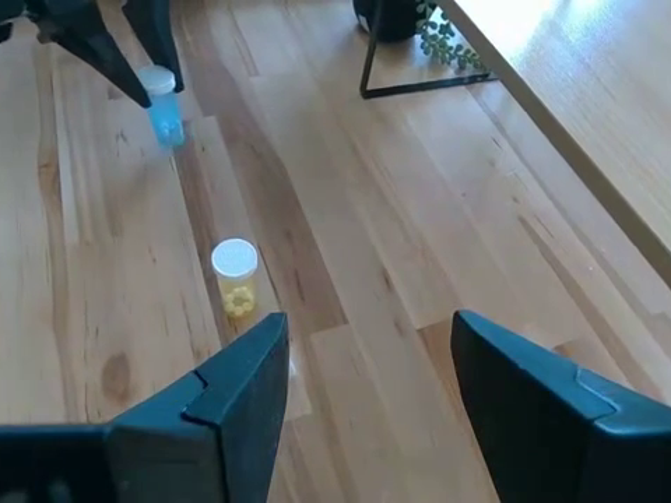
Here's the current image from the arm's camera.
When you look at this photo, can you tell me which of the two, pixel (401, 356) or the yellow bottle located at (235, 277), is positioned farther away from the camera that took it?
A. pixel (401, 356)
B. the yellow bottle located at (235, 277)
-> A
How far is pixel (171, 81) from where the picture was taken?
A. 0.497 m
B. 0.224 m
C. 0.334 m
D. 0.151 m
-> C
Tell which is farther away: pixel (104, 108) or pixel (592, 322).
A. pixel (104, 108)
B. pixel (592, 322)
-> A
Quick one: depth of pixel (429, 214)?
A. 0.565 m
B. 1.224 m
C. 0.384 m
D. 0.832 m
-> C
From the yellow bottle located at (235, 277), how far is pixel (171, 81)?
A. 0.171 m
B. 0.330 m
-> A
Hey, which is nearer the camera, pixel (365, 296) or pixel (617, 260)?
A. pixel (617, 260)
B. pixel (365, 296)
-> B
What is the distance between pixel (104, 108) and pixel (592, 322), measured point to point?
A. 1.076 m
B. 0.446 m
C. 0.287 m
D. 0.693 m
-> B
